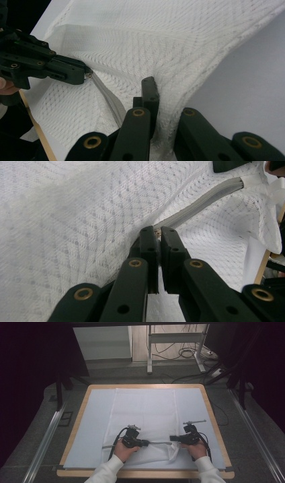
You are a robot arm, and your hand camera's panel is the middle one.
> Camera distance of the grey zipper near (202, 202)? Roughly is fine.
15cm
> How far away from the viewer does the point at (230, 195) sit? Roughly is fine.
15cm
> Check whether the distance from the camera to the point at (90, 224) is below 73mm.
no
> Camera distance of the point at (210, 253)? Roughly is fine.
15cm
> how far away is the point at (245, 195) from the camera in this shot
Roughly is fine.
15cm
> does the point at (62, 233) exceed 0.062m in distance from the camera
yes
